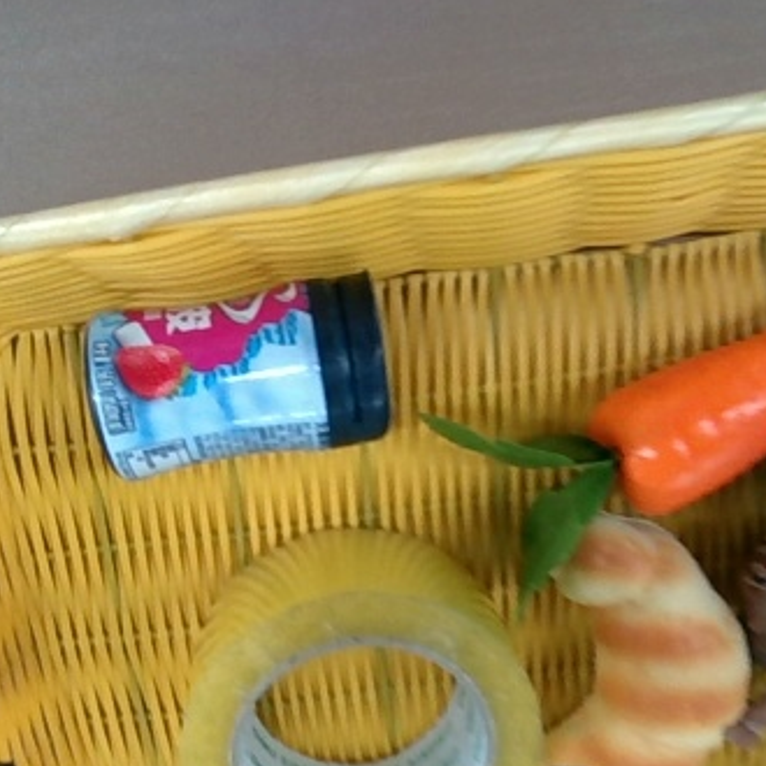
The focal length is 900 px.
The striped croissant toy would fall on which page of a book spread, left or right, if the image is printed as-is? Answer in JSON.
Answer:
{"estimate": "right"}
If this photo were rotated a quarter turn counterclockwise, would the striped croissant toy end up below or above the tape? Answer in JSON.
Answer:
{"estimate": "above"}
